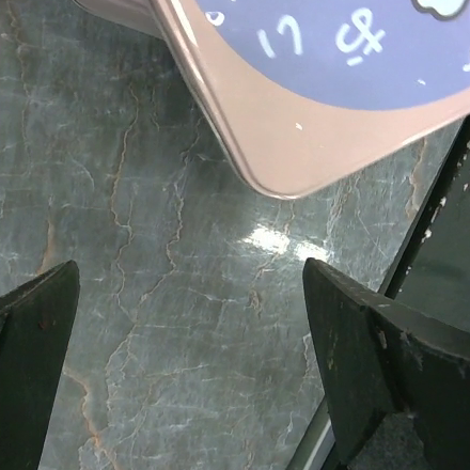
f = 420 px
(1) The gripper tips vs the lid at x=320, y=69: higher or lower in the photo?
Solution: lower
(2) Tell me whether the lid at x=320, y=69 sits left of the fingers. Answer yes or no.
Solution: no
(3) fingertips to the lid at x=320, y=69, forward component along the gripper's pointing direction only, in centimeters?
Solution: 1.6
